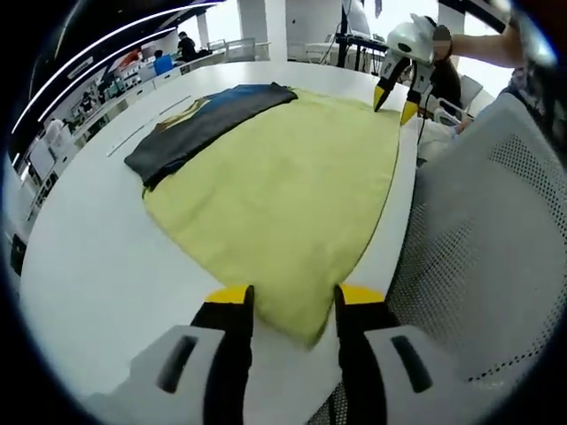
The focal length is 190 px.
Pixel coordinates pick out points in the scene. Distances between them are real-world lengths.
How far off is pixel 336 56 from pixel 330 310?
2.751 m

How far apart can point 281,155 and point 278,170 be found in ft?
0.084

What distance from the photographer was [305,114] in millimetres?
267

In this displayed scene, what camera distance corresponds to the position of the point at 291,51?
360.1 cm

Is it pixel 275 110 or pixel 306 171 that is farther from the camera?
pixel 275 110

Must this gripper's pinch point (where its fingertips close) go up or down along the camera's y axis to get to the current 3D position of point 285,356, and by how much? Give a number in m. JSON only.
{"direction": "down", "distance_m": 0.047}

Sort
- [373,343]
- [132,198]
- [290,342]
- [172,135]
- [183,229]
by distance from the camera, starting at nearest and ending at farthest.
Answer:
[373,343] < [290,342] < [183,229] < [132,198] < [172,135]

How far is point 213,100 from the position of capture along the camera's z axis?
1.093 feet

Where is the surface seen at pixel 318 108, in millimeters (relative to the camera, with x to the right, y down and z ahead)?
(44, -169, 281)

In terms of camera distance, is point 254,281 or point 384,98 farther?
point 384,98

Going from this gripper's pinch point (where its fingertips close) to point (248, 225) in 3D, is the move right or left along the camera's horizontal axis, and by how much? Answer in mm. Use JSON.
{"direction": "left", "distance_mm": 34}

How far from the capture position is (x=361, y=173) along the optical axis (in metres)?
0.187

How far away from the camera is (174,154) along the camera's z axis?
8.59 inches

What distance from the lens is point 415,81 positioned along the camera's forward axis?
204mm

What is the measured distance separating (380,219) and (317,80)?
1.395ft

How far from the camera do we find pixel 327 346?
3.91 inches

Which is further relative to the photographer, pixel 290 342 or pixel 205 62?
pixel 205 62

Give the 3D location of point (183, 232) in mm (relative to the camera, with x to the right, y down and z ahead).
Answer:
(-100, 21, 152)

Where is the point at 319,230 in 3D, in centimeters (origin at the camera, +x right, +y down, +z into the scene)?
(2.2, 1.7, 15.0)

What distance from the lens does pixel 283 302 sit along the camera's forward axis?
118mm

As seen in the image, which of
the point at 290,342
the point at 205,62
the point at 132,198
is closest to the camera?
the point at 290,342

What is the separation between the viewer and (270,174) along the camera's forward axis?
0.188m

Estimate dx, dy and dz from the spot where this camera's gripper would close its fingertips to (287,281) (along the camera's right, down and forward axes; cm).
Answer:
(-0.1, 0.1, 0.2)

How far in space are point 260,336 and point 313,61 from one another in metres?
3.285

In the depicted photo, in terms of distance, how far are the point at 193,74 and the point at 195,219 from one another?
3.147 feet

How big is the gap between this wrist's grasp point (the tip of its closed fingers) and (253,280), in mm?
25

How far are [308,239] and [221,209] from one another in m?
0.085
